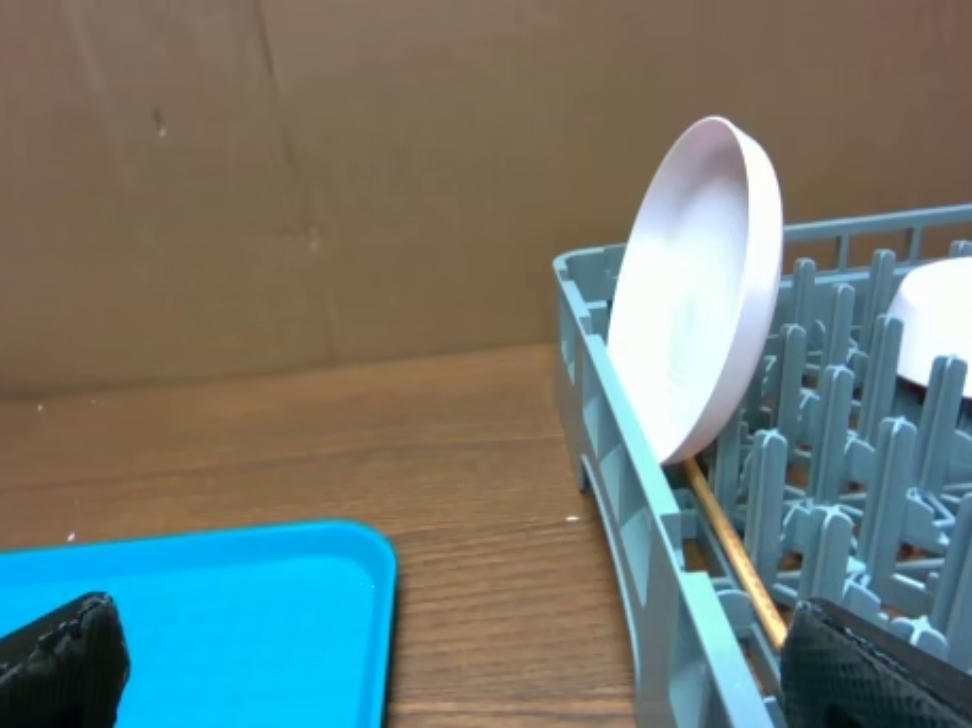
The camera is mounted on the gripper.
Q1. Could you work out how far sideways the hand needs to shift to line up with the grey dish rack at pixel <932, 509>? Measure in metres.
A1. Right 0.23m

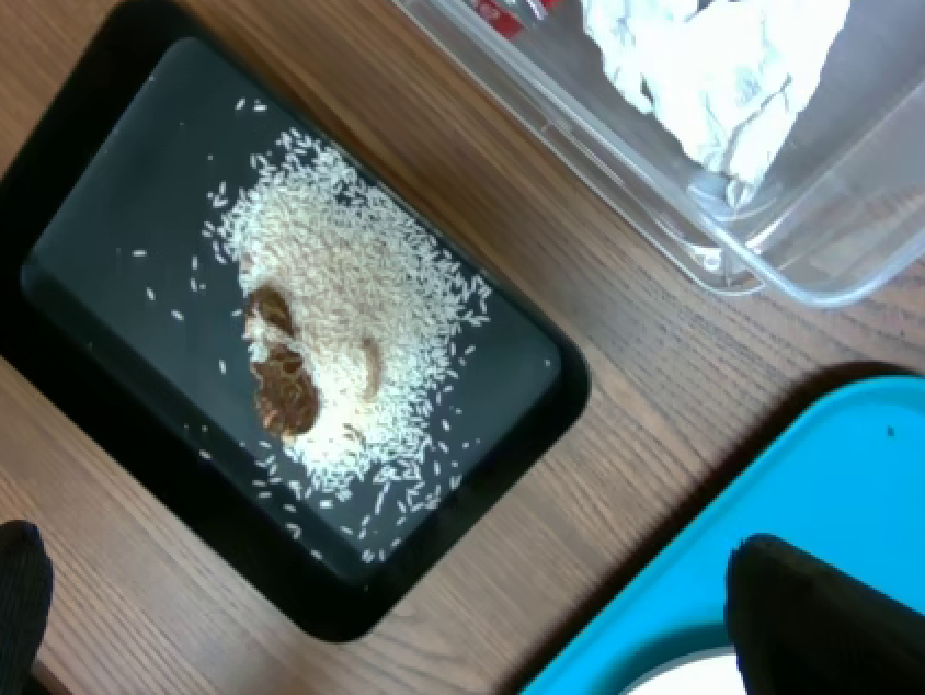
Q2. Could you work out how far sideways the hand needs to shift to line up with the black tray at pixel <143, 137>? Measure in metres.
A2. Left 0.12m

